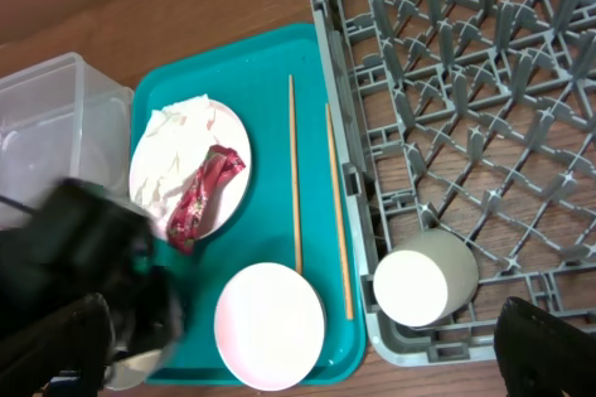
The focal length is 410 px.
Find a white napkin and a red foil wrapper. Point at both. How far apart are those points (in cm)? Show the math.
White napkin: at (174, 132), depth ≈ 54.2 cm
Red foil wrapper: at (200, 193), depth ≈ 47.4 cm
Gap across the image ≈ 9.2 cm
Depth gap = 54.2 − 47.4 = 6.8 cm
Distance = √(gap across the image² + depth gap²) = √(9.2² + 6.8²) = 11.4 cm
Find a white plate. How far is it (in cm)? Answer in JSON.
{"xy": [232, 183], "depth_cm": 50.0}
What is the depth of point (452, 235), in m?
0.380
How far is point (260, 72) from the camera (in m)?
0.532
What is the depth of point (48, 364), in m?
0.073
